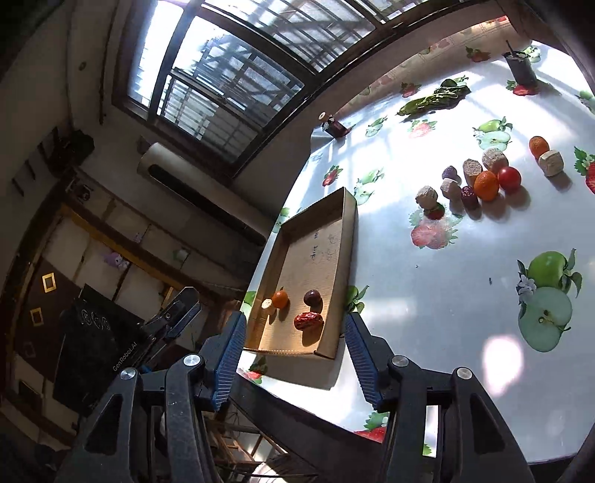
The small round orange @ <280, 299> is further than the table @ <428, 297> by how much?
0.186 metres
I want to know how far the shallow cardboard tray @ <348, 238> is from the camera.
0.351 metres
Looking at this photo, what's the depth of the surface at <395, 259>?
0.273 metres
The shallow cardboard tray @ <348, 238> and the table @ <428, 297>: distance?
0.169 metres
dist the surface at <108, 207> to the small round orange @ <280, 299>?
2.167 metres
